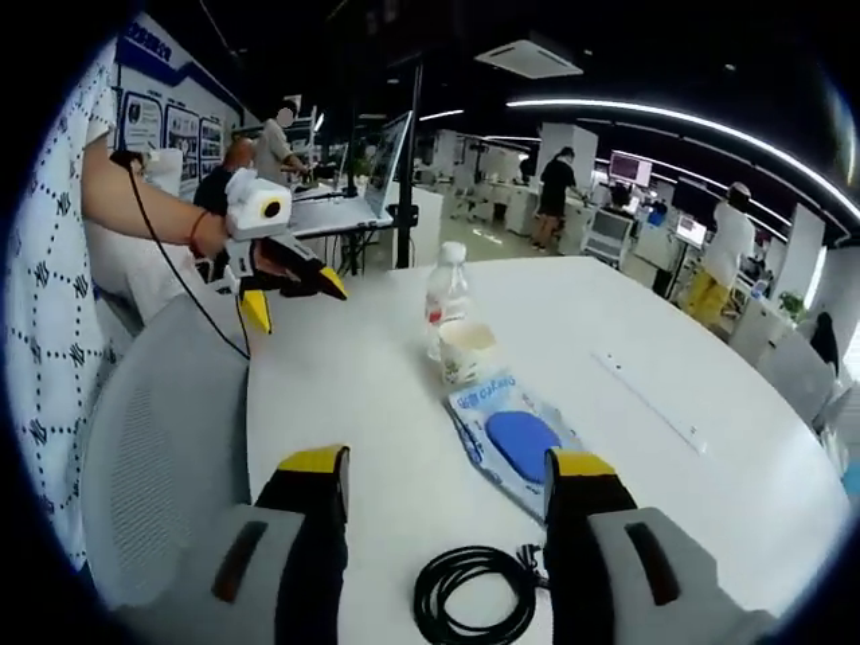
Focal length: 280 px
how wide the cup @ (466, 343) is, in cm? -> about 7.2 centimetres
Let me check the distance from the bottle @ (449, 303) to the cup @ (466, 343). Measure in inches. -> about 2.5 inches
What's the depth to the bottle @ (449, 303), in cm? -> about 37.8 centimetres
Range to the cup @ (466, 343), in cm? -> about 35.0 centimetres
